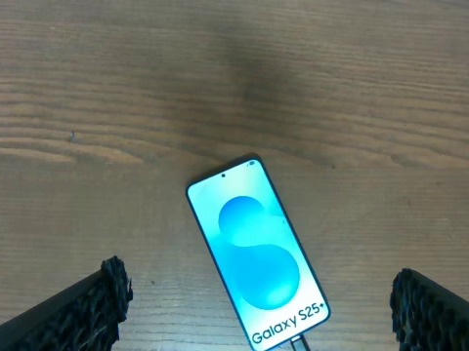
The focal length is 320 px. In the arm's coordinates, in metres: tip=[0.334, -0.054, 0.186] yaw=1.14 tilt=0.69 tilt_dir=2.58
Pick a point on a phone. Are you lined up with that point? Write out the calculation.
Phone: pixel (278, 300)
Where the gripper would land if lowered straight down: (235, 263)
Offset right in the picture ~ 0.037 m
Offset up in the picture ~ -0.031 m
Picture right, in the arm's axes = (cos(yaw), sin(yaw)) = (cos(1.14), sin(1.14)) = (0.418, 0.909)
Picture up, in the arm's axes = (-sin(yaw), cos(yaw)) = (-0.909, 0.418)
Move = offset right * picture right + offset up * picture up = 0.037 * (0.418, 0.909) + (-0.031) * (-0.909, 0.418) = (0.044, 0.021) m
Target = tip + move = (0.334, -0.054) + (0.044, 0.021) = (0.378, -0.033) m
Distance to move = sqrt(0.044**2 + 0.021**2) = 0.049 m
Lined up (within 0.02 m)? 0.049 >= 0.02, so no
